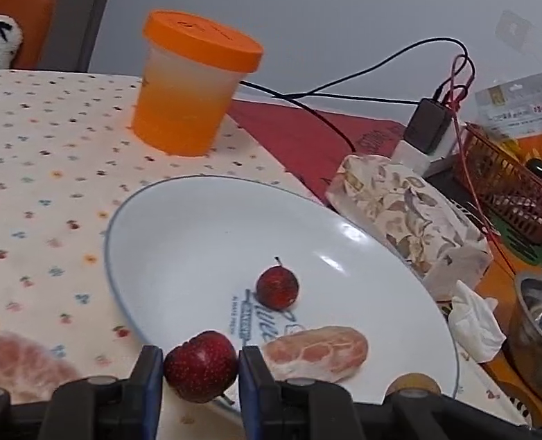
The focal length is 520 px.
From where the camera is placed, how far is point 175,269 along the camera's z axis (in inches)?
11.37

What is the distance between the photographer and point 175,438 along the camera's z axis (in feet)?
0.68

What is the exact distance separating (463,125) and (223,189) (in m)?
0.47

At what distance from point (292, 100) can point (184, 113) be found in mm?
330

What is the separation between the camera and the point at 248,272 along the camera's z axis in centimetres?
32.1

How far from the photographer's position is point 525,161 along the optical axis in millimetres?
711

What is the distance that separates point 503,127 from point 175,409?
699 millimetres

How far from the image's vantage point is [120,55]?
5.289 feet

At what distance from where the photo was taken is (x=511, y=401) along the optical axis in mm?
336

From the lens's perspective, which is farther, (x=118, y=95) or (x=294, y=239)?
(x=118, y=95)

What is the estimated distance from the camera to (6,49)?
2.219ft

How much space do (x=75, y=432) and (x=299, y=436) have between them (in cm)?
4.6

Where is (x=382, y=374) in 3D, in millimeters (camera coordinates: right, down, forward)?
(66, 88, 285)

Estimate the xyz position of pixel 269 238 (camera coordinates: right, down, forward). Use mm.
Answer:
(-1, 12, 346)

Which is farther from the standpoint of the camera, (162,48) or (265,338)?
(162,48)

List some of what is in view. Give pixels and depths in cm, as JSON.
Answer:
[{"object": "orange-lidded tub", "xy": [192, 91], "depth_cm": 40.8}, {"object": "peeled pink segment", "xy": [315, 350], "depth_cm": 25.2}, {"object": "crumpled tissue", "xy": [475, 323], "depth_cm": 34.3}, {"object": "patterned tissue pack", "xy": [409, 210], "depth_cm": 39.9}, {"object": "small red fruit", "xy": [277, 287], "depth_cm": 29.4}, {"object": "plate", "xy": [181, 245], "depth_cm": 30.1}]

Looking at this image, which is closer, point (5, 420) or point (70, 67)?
point (5, 420)

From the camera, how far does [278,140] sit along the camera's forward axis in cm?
56.2
